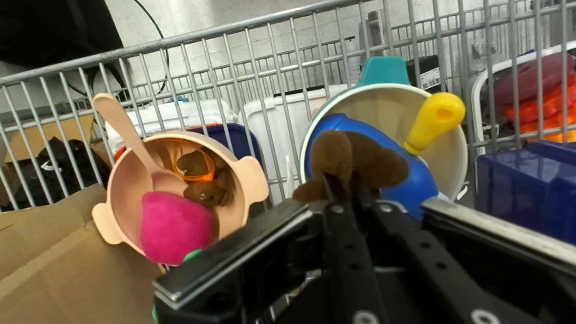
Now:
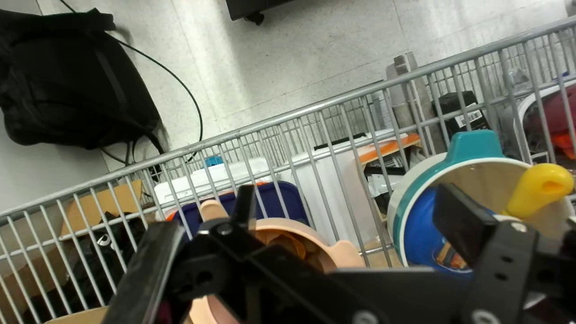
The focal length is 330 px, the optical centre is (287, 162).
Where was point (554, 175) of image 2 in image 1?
[448, 104]
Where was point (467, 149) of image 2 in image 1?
[375, 74]
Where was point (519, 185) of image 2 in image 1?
[419, 114]
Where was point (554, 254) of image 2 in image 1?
on the gripper
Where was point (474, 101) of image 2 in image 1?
[436, 67]
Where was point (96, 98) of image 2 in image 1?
[48, 16]
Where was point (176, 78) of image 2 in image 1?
[143, 10]
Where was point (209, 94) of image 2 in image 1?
[178, 32]
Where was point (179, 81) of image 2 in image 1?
[147, 13]
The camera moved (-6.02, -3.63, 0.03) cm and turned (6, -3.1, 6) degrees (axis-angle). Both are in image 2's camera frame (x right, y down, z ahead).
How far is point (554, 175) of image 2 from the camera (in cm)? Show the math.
Match in image 1: (448, 104)
Lens distortion: small
With the camera's turn undone = (448, 104) rotated by (-6, 3.1, -6) degrees = (463, 120)
Parallax in x = 463 - 554 = -91 px
Pixels from centre = 463 - 287 = 176 px
Depth = (focal length * move right - pixels from centre * move ahead) / parallax = (330 * (-6.02) - 176 * 0.03) / (-91) = (-1986.6 - 5.28) / (-91) = -1991.88 / (-91) = 21.9 cm
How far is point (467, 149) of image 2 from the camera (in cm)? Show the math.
Match in image 1: (375, 74)
Lens distortion: small
With the camera's turn undone = (375, 74) rotated by (-6, 3.1, -6) degrees = (384, 100)
Parallax in x = 384 - 467 = -83 px
Pixels from centre = 384 - 287 = 97 px
Depth = (focal length * move right - pixels from centre * move ahead) / parallax = (330 * (-6.02) - 97 * 0.03) / (-83) = (-1986.6 - 2.91) / (-83) = -1989.51 / (-83) = 24.0 cm
